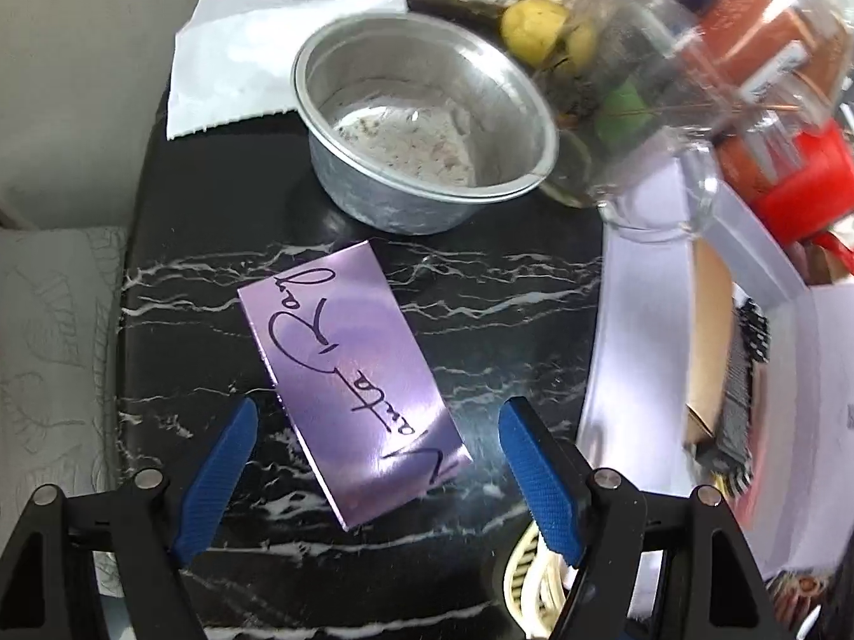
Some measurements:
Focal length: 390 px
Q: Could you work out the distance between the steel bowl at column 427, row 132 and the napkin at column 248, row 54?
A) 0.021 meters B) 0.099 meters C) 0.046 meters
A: B) 0.099 meters
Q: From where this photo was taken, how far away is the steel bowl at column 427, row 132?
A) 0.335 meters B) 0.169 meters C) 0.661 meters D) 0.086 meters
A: B) 0.169 meters
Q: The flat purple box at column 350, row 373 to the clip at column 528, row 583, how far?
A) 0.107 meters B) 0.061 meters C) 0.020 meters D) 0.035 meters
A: A) 0.107 meters
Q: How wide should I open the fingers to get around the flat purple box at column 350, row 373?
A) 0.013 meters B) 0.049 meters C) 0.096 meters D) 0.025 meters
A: B) 0.049 meters
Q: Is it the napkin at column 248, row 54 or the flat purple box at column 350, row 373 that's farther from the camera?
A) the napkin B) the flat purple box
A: A) the napkin
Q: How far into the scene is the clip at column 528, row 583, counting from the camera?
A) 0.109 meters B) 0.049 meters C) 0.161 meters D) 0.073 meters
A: A) 0.109 meters
